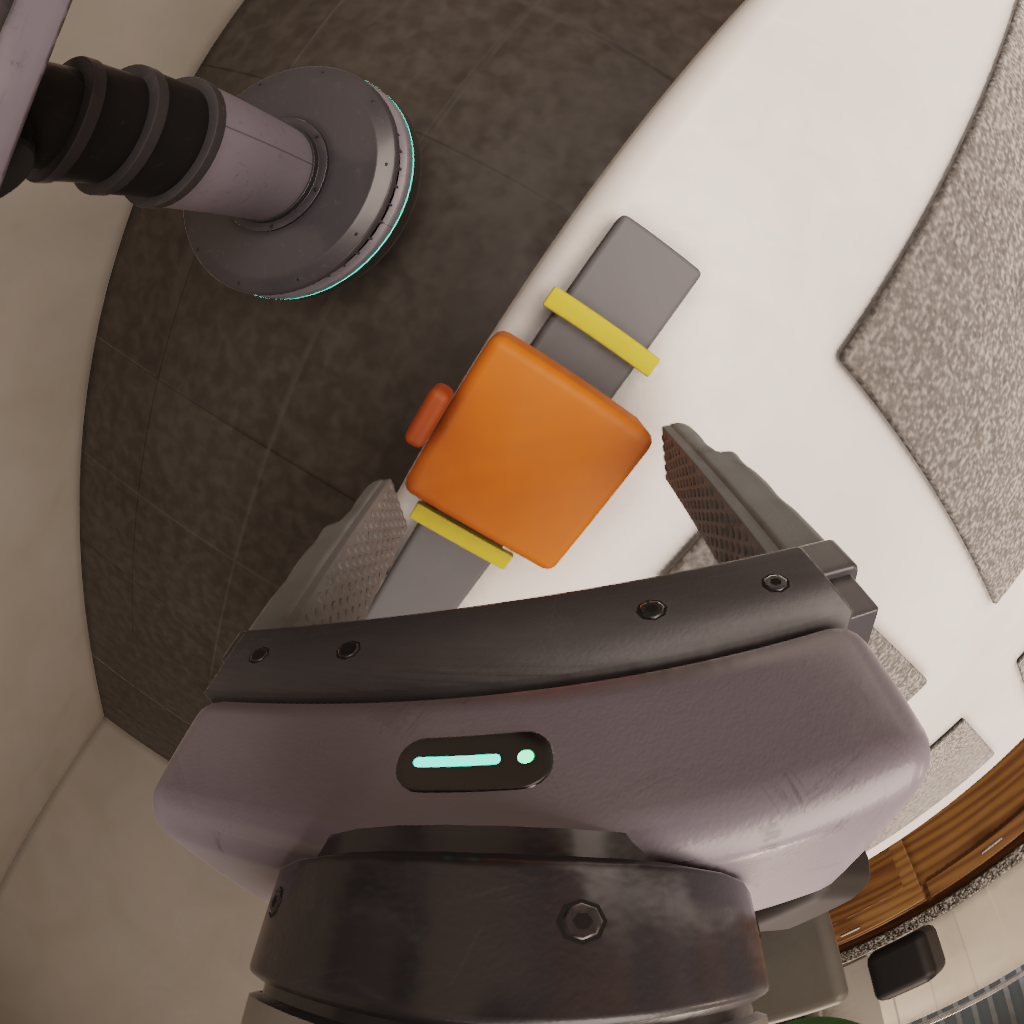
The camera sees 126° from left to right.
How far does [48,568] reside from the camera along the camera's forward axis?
104.5cm

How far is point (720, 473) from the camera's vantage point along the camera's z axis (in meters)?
0.124

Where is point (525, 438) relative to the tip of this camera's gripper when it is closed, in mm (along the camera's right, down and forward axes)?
(-1, -15, -9)

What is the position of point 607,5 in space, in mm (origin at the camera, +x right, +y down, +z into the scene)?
(199, -1055, 531)

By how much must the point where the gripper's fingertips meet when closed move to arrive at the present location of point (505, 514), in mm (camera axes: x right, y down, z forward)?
(-9, 14, 6)

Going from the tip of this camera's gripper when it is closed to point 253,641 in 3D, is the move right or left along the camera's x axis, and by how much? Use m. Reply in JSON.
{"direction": "left", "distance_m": 0.059}

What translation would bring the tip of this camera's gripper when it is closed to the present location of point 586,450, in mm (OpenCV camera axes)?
(22, -10, -8)

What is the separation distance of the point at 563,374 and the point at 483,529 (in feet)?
0.236

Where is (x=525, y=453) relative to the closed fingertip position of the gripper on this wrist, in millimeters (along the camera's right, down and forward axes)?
(-1, -9, -6)

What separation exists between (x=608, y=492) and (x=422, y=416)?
0.079 meters

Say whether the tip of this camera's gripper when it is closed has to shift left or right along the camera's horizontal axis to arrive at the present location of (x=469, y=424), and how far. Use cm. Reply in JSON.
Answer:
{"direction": "left", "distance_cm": 2.3}

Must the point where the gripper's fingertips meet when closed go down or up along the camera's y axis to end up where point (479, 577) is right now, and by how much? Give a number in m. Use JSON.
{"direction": "down", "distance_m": 0.049}

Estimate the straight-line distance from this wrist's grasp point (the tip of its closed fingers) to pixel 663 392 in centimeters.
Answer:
8.4

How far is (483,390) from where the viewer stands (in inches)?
6.62

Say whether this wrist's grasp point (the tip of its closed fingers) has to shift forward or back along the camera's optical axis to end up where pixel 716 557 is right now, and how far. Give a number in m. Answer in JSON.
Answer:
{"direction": "back", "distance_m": 0.059}

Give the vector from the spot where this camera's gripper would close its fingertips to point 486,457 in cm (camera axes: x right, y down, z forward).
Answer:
(-1.7, -0.8, -0.5)

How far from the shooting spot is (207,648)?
4.517 feet

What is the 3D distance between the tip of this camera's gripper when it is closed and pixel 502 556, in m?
0.063

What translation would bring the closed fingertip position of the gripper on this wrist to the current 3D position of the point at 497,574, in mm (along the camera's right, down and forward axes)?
(-15, 49, 78)
